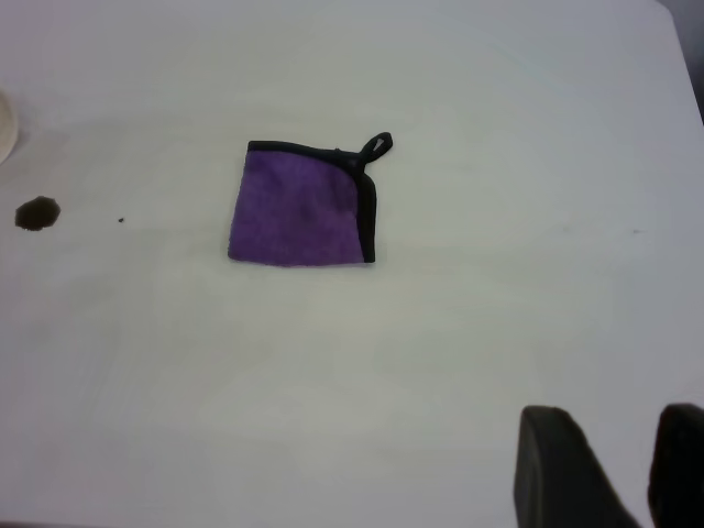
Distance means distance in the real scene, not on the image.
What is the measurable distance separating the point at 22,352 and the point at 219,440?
16.4 centimetres

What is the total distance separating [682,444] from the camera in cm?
11.7

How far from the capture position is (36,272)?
532mm

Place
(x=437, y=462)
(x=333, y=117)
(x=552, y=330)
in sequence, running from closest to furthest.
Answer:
(x=437, y=462) < (x=552, y=330) < (x=333, y=117)

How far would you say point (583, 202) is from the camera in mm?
578

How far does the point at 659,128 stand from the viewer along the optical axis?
2.047 feet

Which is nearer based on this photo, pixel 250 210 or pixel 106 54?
pixel 250 210

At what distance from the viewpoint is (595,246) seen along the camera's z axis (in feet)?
1.818

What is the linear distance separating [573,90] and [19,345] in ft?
1.752

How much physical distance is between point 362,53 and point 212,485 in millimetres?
435

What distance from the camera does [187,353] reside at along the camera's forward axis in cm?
49.8

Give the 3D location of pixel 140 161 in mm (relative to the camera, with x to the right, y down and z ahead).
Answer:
(-181, -96, 593)

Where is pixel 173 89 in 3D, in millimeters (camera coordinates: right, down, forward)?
(-164, -171, 639)

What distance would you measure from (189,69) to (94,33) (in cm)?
11.2

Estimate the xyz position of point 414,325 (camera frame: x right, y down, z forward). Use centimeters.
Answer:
(5.2, 4.3, 51.4)

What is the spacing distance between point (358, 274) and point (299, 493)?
0.575 ft

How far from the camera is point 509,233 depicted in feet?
1.838

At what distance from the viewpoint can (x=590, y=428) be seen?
47.5 centimetres

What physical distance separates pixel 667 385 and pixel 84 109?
545mm

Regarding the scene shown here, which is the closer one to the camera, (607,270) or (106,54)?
(607,270)

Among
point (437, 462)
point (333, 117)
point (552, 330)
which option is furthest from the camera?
point (333, 117)

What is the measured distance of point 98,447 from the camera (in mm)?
461

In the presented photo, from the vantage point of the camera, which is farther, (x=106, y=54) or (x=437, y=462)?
(x=106, y=54)
